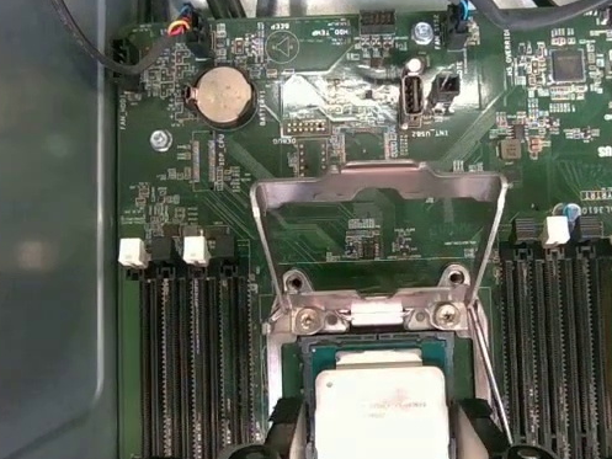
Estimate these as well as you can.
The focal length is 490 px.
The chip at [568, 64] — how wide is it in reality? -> About 1 cm, judging by the image.
